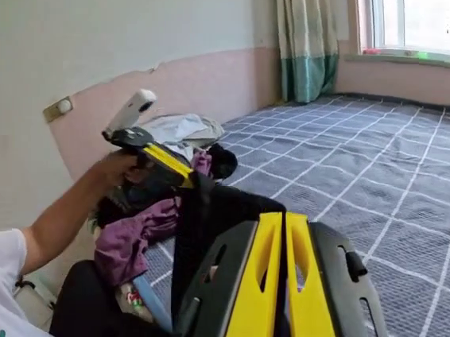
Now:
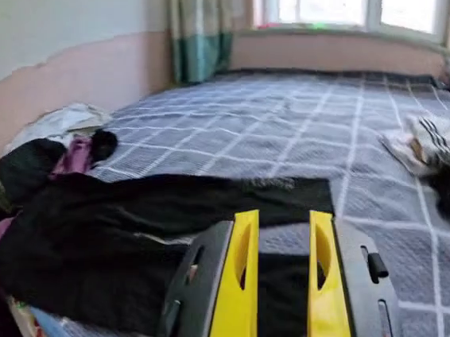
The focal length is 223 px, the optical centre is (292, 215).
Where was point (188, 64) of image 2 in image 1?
[295, 84]
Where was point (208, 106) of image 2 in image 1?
[320, 136]
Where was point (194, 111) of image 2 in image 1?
[307, 140]
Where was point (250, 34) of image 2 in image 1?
[356, 59]
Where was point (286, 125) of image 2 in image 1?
[397, 172]
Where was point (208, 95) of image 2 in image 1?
[318, 121]
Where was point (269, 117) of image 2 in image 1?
[380, 158]
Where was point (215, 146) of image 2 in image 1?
[332, 187]
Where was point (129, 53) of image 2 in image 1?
[239, 68]
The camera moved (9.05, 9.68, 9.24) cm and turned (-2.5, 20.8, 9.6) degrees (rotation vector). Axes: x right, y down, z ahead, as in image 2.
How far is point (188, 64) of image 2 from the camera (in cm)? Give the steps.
Match in image 1: (295, 84)
Lens distortion: too large to triangulate
Depth ≈ 159.6 cm
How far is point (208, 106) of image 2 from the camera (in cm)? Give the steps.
Match in image 1: (320, 136)
Lens distortion: too large to triangulate
Depth ≈ 106.2 cm
